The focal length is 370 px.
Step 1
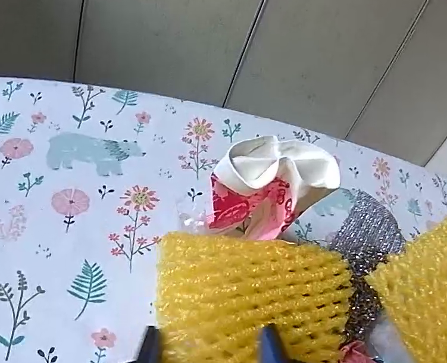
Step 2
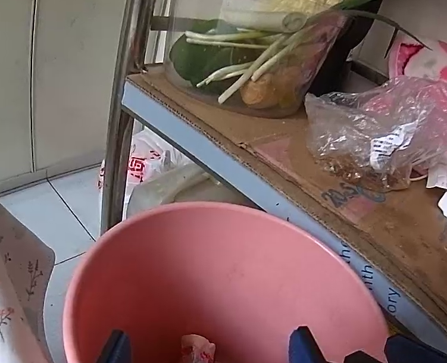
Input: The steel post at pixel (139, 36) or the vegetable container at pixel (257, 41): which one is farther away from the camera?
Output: steel post
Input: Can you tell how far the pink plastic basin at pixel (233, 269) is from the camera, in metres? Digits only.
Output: 0.333
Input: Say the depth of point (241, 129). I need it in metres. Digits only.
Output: 0.384
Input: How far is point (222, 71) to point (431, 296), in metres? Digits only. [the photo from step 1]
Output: 0.855
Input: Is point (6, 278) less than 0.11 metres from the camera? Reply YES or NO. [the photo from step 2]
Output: NO
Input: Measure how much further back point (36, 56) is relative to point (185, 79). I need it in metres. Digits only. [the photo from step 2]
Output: 0.364
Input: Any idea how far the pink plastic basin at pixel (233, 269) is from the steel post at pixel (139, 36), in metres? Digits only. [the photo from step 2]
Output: 0.319
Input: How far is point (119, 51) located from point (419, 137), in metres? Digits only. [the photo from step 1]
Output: 0.952
